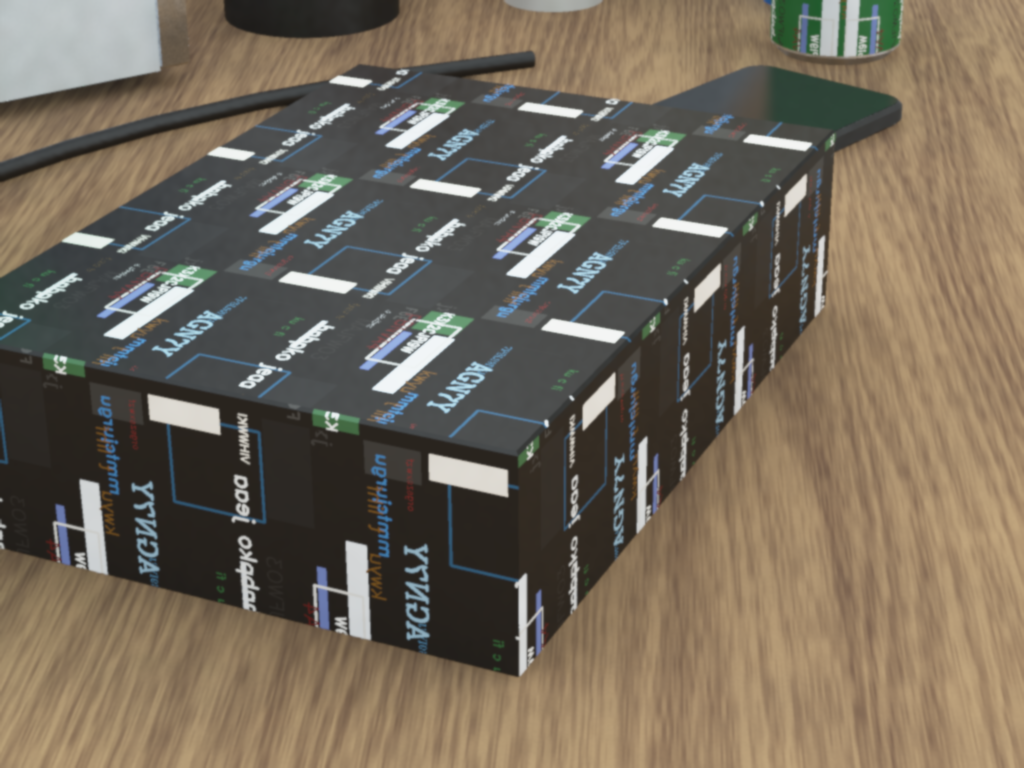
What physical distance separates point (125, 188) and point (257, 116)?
8.5 centimetres

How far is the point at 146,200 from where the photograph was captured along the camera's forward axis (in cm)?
61.2

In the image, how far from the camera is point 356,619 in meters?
0.515

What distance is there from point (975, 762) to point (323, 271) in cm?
20.4

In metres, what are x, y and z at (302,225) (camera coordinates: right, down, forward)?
(-0.056, -0.042, 0.595)

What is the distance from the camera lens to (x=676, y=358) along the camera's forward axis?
0.563 m

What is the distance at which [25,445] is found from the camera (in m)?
0.537

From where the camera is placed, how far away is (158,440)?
20.42 inches

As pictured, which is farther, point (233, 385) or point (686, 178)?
point (686, 178)

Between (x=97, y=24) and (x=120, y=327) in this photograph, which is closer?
(x=120, y=327)

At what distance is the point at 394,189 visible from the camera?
618 millimetres

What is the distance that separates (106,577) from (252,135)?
0.552 ft

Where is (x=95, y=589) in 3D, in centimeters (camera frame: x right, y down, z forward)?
(-10.0, 4.9, 53.8)

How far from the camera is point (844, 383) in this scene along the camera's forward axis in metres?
0.638

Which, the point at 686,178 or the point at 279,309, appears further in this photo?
the point at 686,178

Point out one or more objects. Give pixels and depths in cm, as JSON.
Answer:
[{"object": "box", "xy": [407, 353], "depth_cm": 52.2}]

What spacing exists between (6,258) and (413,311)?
0.755 ft

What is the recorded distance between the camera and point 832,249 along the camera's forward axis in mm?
727
